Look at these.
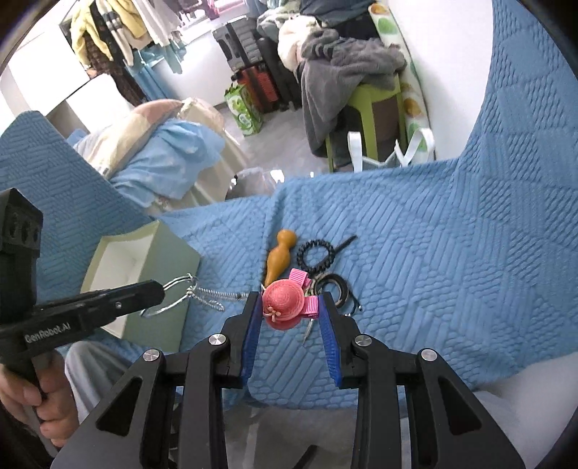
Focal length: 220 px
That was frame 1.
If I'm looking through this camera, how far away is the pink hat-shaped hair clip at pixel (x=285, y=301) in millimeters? 119 mm
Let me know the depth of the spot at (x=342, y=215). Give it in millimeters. 321 mm
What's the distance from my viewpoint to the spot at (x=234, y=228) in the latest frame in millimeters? 378 mm
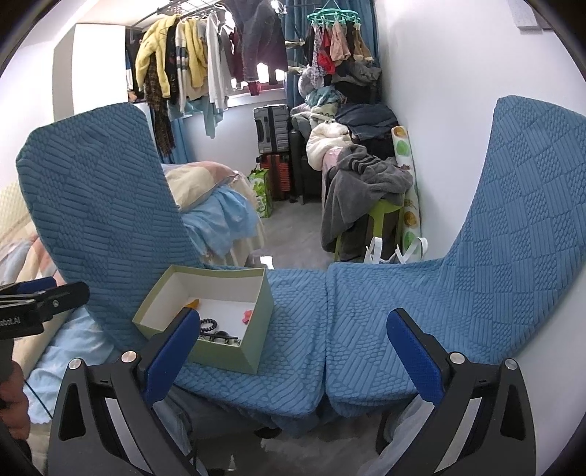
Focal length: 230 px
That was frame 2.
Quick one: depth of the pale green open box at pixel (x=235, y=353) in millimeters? 308 mm
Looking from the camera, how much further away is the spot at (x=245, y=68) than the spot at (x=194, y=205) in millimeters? 419 mm
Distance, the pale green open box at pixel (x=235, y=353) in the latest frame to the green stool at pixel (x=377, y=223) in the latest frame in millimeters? 769 mm
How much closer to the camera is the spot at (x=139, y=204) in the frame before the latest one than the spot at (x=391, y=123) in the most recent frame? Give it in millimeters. 605 mm
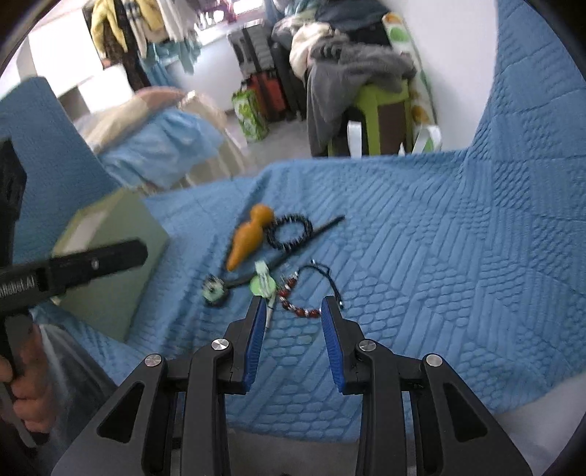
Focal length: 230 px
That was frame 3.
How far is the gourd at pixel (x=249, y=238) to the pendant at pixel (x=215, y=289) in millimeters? 65 mm
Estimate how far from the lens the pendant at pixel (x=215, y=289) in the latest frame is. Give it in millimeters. 216 mm
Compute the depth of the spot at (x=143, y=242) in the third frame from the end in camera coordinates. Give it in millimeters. 340 mm
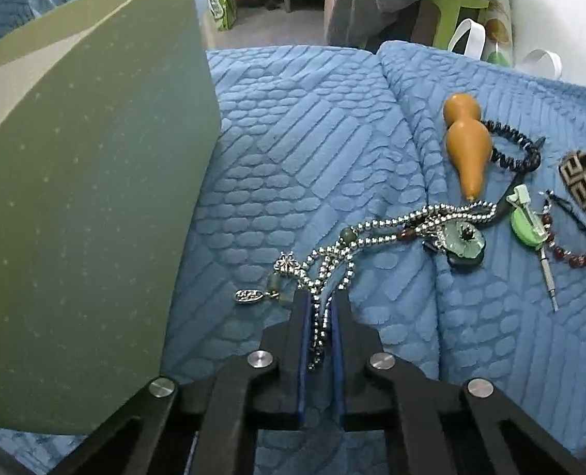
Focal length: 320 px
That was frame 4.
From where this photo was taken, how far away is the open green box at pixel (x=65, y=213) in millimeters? 60 mm
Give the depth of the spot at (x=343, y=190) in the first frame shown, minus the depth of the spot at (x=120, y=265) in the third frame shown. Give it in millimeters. 240 mm
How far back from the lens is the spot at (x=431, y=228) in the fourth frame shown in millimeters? 145 mm
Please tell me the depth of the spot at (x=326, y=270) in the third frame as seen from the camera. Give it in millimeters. 215 mm
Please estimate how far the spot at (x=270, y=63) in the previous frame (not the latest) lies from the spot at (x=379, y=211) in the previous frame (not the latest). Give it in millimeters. 1521 mm
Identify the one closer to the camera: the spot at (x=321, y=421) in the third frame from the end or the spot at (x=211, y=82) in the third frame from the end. the spot at (x=321, y=421) in the third frame from the end
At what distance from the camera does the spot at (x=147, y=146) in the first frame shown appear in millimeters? 521 mm
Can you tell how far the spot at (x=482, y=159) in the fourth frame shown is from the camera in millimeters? 154 mm
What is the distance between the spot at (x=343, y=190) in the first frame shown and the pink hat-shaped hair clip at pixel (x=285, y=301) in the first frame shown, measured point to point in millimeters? 273 mm
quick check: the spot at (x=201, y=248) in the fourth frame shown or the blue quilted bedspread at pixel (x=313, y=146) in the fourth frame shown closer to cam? the spot at (x=201, y=248) in the fourth frame shown
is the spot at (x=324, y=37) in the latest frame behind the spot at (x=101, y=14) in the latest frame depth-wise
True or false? true
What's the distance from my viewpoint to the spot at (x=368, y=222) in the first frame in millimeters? 305 mm
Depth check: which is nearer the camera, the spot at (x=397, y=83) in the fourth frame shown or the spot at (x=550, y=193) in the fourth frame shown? the spot at (x=550, y=193) in the fourth frame shown
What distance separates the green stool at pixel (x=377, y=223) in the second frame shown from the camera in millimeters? 879 mm
